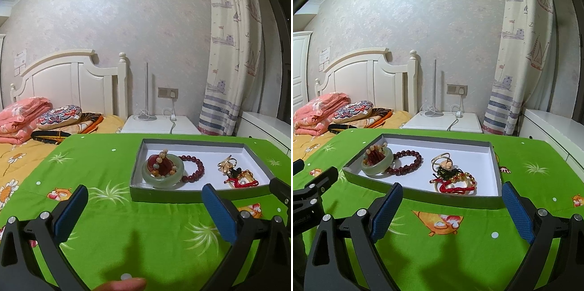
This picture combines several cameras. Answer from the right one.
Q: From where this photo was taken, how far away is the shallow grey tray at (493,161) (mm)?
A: It's about 258 millimetres away.
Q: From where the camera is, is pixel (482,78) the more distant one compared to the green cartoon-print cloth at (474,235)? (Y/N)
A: Y
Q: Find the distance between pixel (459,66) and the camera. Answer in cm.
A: Depth: 101.0 centimetres.
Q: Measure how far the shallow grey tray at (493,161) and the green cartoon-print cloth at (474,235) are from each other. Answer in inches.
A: 6.0 inches or so.
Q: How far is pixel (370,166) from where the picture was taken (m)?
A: 0.243 metres.
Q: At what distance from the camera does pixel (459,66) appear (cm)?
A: Its depth is about 101.1 centimetres.
